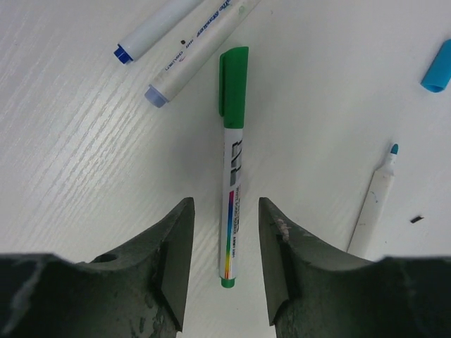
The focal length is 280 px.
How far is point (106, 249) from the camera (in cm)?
15.8
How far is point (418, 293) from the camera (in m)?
0.031
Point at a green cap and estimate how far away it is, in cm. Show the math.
Location: (234, 60)
Opposite edges: (229, 128), (234, 48)
Apparent size = sqrt((234 - 229)^2 + (128 - 48)^2) = 80 px
Actual size: about 4.1 cm
Depth = focal length * actual size / apparent size = 280 * 4.1 / 80 = 14.3 cm
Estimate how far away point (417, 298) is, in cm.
3.1
